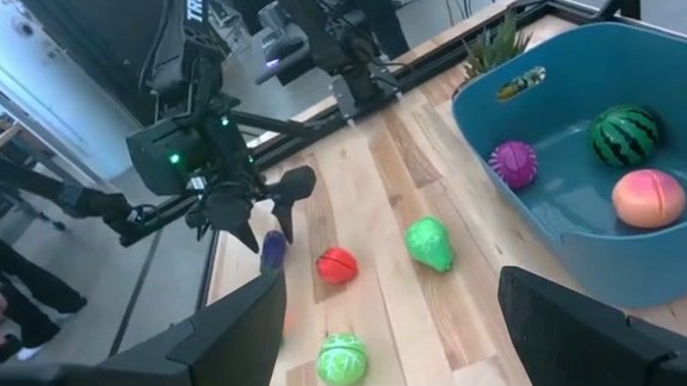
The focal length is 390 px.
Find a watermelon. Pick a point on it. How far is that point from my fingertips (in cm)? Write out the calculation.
Where the fingertips would meet: pixel (394, 281), depth ≈ 10.9 cm
Watermelon: pixel (626, 134), depth ≈ 37.7 cm
Ahead = object depth − fingertip depth = 37.7 − 10.9 = 26.8 cm
Right of the fingertips ≈ 25.4 cm
Down from the fingertips ≈ -9.9 cm
Distance = √(ahead² + right² + down²) = √(26.8² + 25.4² + (-9.9)²) = 38.2 cm
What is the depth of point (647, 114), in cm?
38.2
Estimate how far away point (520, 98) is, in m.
0.452
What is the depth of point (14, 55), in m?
3.322
